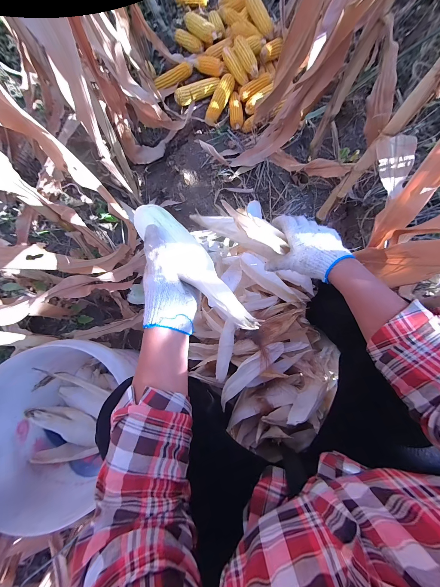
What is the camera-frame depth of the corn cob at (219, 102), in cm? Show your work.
Edge pixels: (231, 74), (208, 125)
Actual size across the view ≈ 22.0 cm
Size in the image = √((231 - 208)² + (125 - 74)²) = 56 px
Focal length ≈ 220 px
Distance = focal length · actual size / size in the image = 220 · 22.0 / 56 = 86.4 cm
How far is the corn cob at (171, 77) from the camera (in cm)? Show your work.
Edge pixels: (156, 87), (192, 66)
Actual size across the view ≈ 17.6 cm
Size in the image = √((192 - 156)² + (87 - 66)²) = 42 px
Distance = focal length · actual size / size in the image = 220 · 17.6 / 42 = 92.2 cm
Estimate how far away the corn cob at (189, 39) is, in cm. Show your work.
Edge pixels: (174, 33), (203, 51)
Actual size across the view ≈ 14.3 cm
Size in the image = √((203 - 174)² + (51 - 33)²) = 34 px
Distance = focal length · actual size / size in the image = 220 · 14.3 / 34 = 92.5 cm
